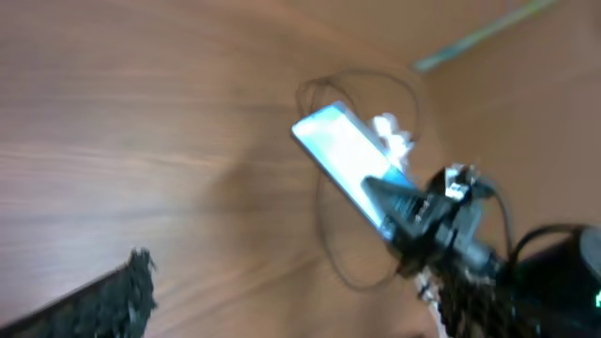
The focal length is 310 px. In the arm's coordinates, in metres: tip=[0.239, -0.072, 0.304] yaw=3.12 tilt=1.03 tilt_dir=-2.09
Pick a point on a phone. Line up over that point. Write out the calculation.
Phone: pixel (341, 144)
Spot straight below the gripper: (112, 287)
Error right in the image ≈ 0.165 m
Error up in the image ≈ 0.154 m
Image right, in the arm's axes = (cos(yaw), sin(yaw)) = (cos(3.12), sin(3.12)) = (-1.000, 0.022)
Image up, in the arm's axes = (-sin(yaw), cos(yaw)) = (-0.022, -1.000)
Move = error right × image right + error up × image up = 0.165 × (-1.000, 0.022) + 0.154 × (-0.022, -1.000) = (-0.168, -0.150) m
Target = tip + move = (0.239, -0.072) + (-0.168, -0.150) = (0.071, -0.222) m
Distance to move = √((-0.168)² + (-0.150)²) = 0.225 m
Already lined up (within 0.02 m)? 0.225 ≥ 0.02, so no
